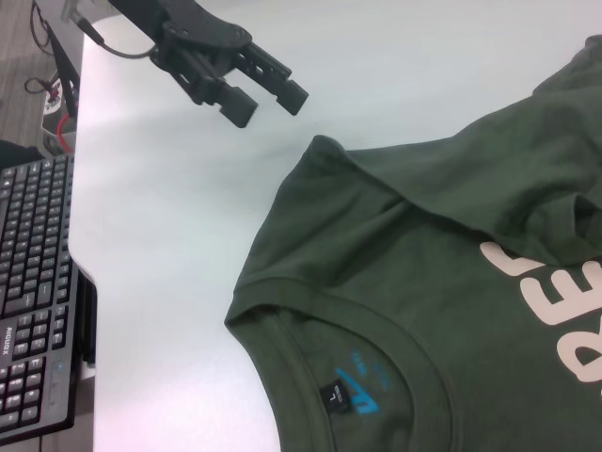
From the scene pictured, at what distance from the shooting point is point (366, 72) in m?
0.557

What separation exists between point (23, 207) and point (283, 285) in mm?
533

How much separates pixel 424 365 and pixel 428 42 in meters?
0.366

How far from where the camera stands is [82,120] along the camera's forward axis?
57.1 centimetres

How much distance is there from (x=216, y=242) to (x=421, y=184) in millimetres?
159

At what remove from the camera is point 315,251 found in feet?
1.275

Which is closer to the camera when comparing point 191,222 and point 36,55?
point 191,222

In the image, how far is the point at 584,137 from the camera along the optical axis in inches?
17.34

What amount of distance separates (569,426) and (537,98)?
260 mm

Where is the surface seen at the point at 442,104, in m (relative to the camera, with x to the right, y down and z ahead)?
(0.120, -0.109, 0.506)

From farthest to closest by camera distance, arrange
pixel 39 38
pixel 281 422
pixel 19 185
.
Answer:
pixel 39 38 > pixel 19 185 > pixel 281 422

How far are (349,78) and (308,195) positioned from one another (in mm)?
176

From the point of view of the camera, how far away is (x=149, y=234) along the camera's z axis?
0.445 metres

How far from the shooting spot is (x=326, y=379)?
33.3 centimetres

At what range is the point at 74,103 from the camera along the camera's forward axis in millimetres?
1718

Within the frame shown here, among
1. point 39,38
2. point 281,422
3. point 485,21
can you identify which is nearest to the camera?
point 281,422

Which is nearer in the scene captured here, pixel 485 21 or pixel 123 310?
pixel 123 310

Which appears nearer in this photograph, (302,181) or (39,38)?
(302,181)

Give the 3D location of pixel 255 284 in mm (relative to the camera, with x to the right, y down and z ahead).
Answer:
(-34, 38, 377)

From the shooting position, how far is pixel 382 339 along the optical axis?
1.134 feet

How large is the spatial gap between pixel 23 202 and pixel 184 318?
0.491 meters

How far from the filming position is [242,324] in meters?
0.371

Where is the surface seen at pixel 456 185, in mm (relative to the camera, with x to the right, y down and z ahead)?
(112, -32, 427)
